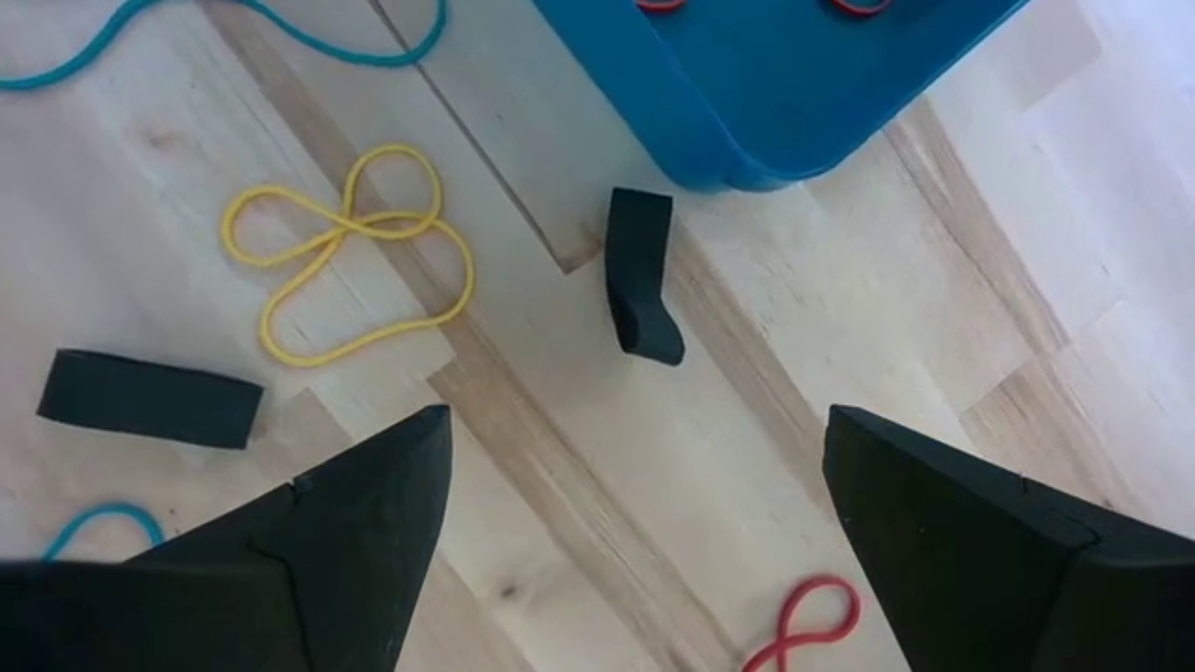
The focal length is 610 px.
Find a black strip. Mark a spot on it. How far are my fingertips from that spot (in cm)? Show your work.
Where the fingertips would meet: at (653, 439), depth ≈ 10.9 cm
Black strip: at (109, 392), depth ≈ 17.2 cm
Forward = object depth - fingertip depth = 17.2 - 10.9 = 6.3 cm
Right of the fingertips ≈ -14.9 cm
Down from the fingertips ≈ -0.2 cm
Distance = √(forward² + right² + down²) = √(6.3² + (-14.9)² + (-0.2)²) = 16.2 cm
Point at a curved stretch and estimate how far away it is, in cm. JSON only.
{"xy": [43, 81], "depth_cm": 18.0}
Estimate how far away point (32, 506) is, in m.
0.183
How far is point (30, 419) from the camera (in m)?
0.182
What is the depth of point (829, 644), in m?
0.220
